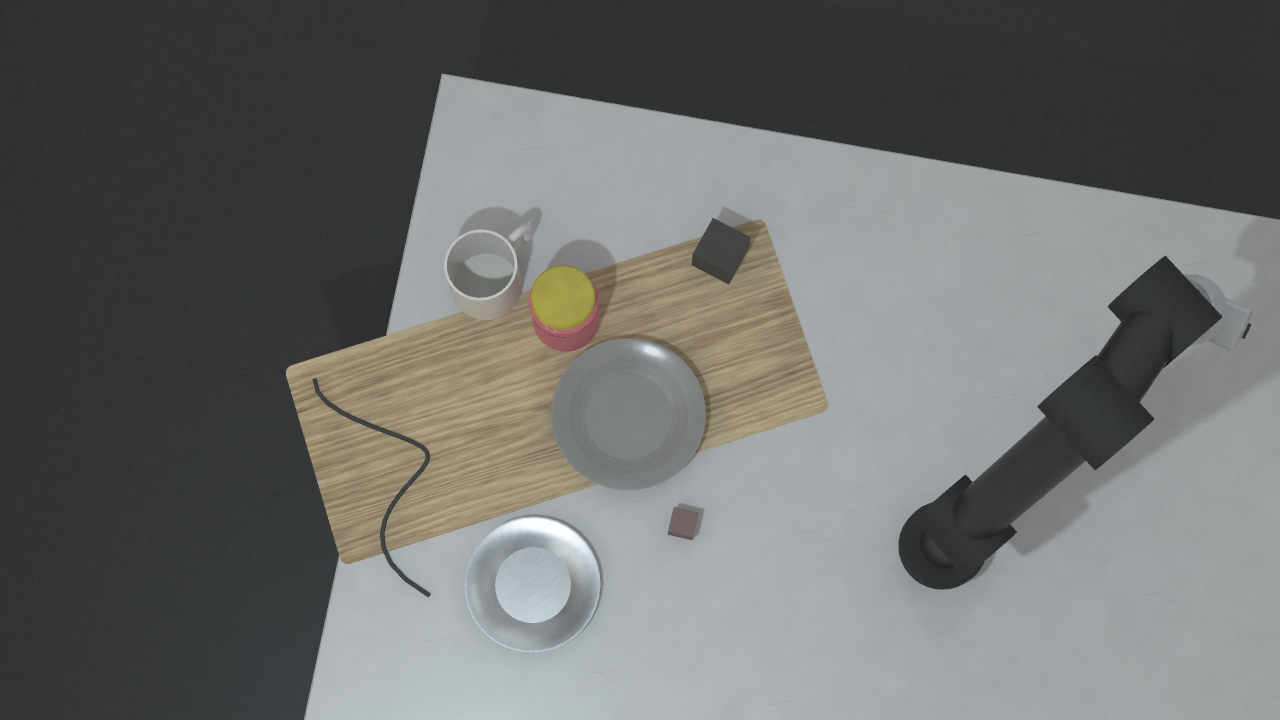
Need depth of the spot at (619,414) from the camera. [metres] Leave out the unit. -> 2.37
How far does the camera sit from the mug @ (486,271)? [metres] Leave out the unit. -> 2.40
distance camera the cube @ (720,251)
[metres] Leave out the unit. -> 2.36
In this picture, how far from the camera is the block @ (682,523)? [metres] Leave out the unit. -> 2.32
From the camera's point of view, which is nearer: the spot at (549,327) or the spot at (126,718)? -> spot at (549,327)
